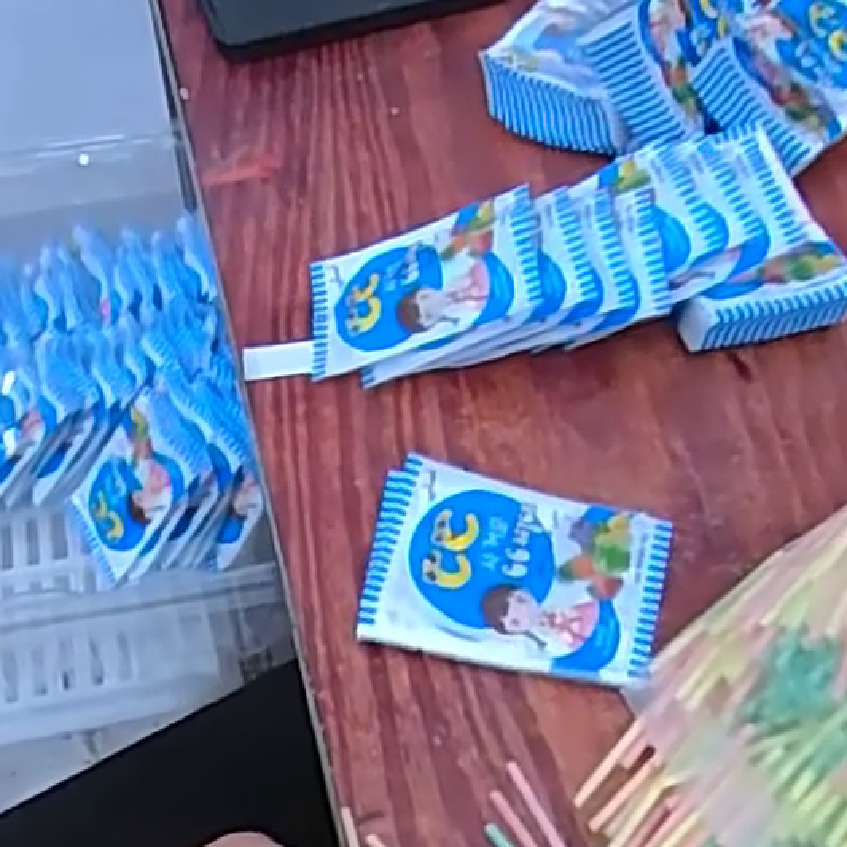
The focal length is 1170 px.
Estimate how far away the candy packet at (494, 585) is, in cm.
43.8
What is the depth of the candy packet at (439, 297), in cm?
49.8
